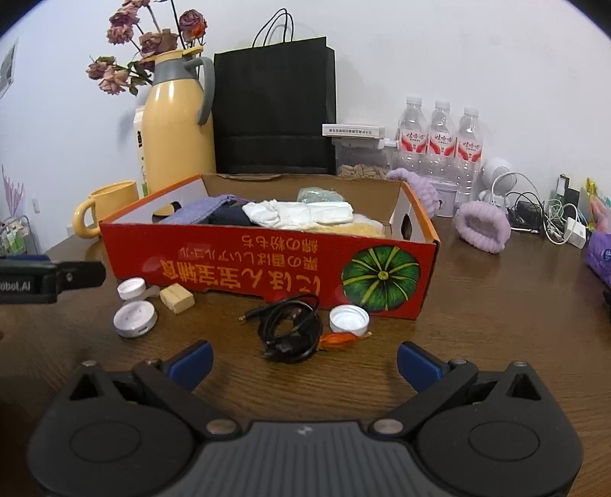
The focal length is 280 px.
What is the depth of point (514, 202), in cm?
49.0
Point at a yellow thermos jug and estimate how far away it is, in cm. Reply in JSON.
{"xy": [176, 119], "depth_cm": 38.5}
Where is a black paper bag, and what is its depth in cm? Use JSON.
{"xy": [274, 95], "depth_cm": 46.3}
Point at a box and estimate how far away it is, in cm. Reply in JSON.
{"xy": [380, 275], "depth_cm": 20.4}
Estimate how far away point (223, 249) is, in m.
0.220
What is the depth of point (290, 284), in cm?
22.6
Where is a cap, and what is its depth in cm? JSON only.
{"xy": [344, 318], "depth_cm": 21.0}
